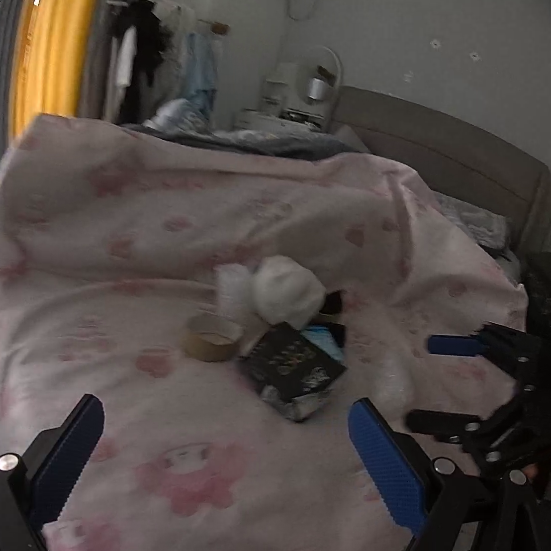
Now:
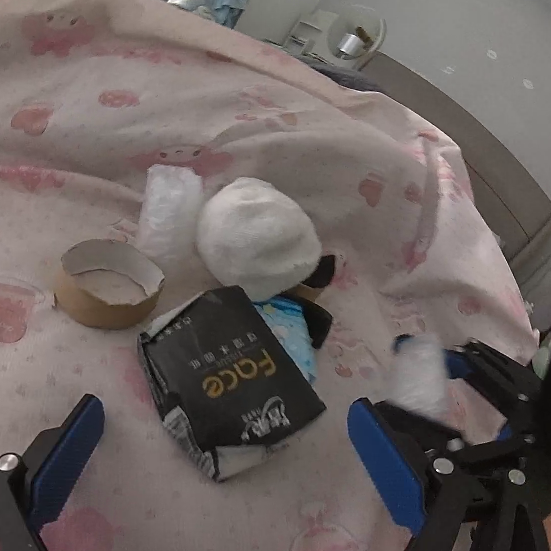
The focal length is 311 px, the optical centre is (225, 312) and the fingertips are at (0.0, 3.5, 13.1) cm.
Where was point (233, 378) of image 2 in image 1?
[293, 363]
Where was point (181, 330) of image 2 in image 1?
[261, 349]
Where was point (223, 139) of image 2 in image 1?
[250, 236]
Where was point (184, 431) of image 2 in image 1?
[275, 396]
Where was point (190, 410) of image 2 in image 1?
[275, 384]
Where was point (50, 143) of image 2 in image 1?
[139, 262]
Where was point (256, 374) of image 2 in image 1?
[304, 359]
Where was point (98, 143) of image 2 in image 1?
[173, 257]
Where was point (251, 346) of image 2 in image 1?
[299, 347]
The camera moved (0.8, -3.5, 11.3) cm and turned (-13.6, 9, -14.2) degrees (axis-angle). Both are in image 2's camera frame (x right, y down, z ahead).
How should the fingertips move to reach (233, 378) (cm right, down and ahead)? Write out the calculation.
Match in image 1: (293, 363)
Lens distortion: small
Without the rotation = (293, 363) rotated by (13.6, -9, 14.2) degrees = (238, 298)
Disparity in y = 298 - 378 = -80 px
Pixels from centre = 298 - 312 = -14 px
Depth = (focal length * move down - pixels from centre * move ahead) / disparity = (311 * (-3.5) - (-14) * 11.3) / (-80) = (-1088.5 - (-158.2)) / (-80) = -930.3 / (-80) = 11.6 cm
Right of the camera = (x - centre x) * depth / focal length = (233 - 225) * 11.6 / 311 = 0.3 cm
Down from the camera = (y - centre y) * depth / focal length = (378 - 312) * 11.6 / 311 = 2.5 cm
From the fingertips = (right, down, depth) - fingertips = (0.3, 2.5, 11.6) - (0.0, 3.5, 13.1) = (0.3, -1.0, -1.5) cm
Between the fingers? maybe
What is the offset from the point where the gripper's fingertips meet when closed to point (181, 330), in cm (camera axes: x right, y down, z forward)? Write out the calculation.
Match in image 1: (261, 349)
Lens distortion: small
Without the rotation = (261, 349) rotated by (13.6, -9, 14.2) degrees = (211, 277)
Disparity in y = 277 - 330 = -53 px
Pixels from centre = 277 - 312 = -35 px
Depth = (focal length * move down - pixels from centre * move ahead) / disparity = (311 * (-3.5) - (-35) * 11.3) / (-53) = (-1088.5 - (-395.5)) / (-53) = -693 / (-53) = 13.1 cm
Right of the camera = (x - centre x) * depth / focal length = (181 - 225) * 13.1 / 311 = -1.9 cm
Down from the camera = (y - centre y) * depth / focal length = (330 - 312) * 13.1 / 311 = 0.8 cm
From the fingertips = (right, down, depth) - fingertips = (-1.9, 0.8, 13.1) - (0.0, 3.5, 13.1) = (-1.9, -2.7, 0.0) cm
Between the fingers? no
